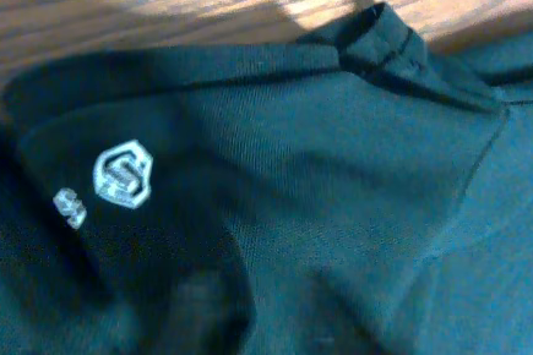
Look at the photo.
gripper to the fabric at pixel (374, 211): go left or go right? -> right
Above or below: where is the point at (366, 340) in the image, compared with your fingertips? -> below
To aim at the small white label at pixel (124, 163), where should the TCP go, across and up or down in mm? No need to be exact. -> left by 36 and up by 20
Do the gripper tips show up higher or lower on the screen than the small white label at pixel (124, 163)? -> lower
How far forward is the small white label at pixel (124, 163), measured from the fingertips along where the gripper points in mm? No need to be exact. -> 25
